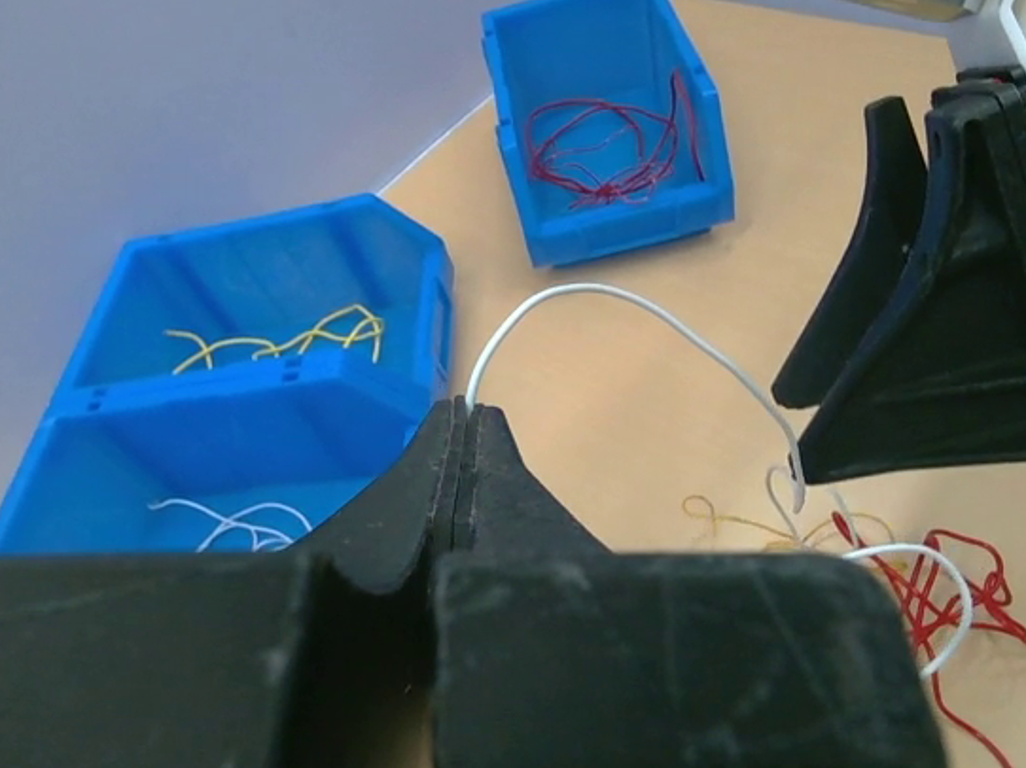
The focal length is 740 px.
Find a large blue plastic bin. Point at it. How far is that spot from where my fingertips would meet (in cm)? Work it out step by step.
Where the fingertips would meet: pixel (470, 416), depth ≈ 14.9 cm
Large blue plastic bin: pixel (610, 40), depth ≈ 66.0 cm
Forward = object depth - fingertip depth = 66.0 - 14.9 = 51.1 cm
Right of the fingertips ≈ 10.5 cm
Down from the fingertips ≈ -28.1 cm
Distance = sqrt(forward^2 + right^2 + down^2) = sqrt(51.1^2 + 10.5^2 + (-28.1)^2) = 59.3 cm
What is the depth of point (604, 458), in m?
0.471
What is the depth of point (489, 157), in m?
0.697
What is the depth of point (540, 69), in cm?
67.8
